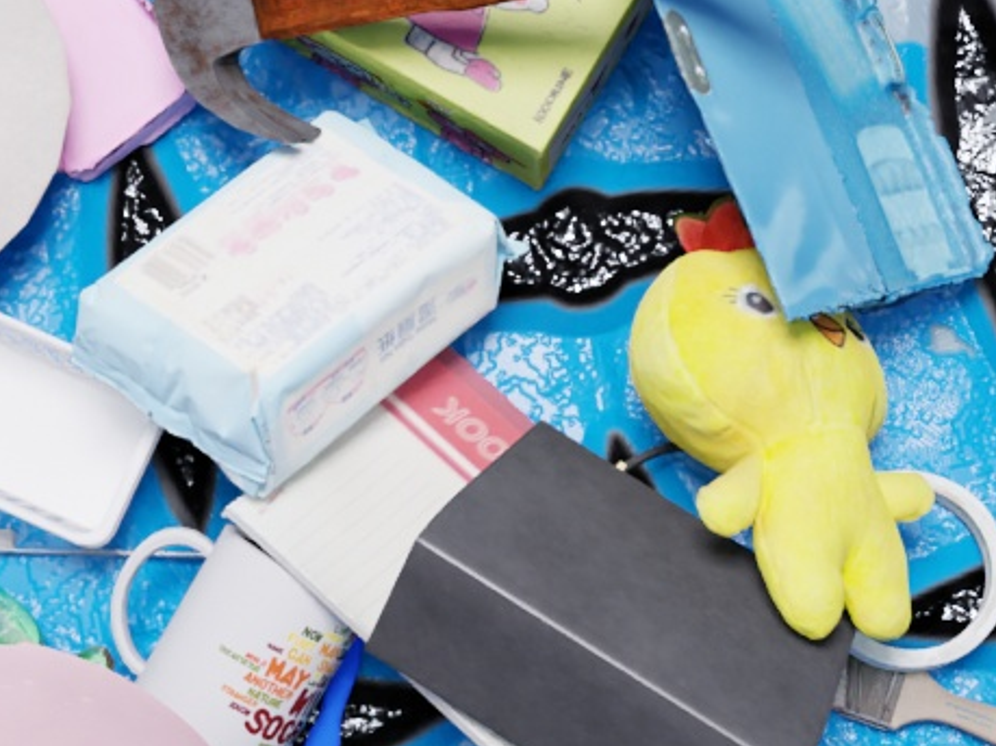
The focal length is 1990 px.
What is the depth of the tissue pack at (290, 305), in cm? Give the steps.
Opposite edges: (146, 415), (434, 173)
Real span ~ 16.5 cm
Apparent span = sqrt((434 - 146)**2 + (415 - 173)**2) = 376 px
Depth = focal length * real span / apparent span = 1990 * 16.5 / 376 = 87.3 cm
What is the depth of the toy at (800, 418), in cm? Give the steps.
Opposite edges: (682, 219), (892, 639)
Real span ~ 20.5 cm
Apparent span = sqrt((892 - 682)**2 + (639 - 219)**2) = 470 px
Depth = focal length * real span / apparent span = 1990 * 20.5 / 470 = 86.8 cm
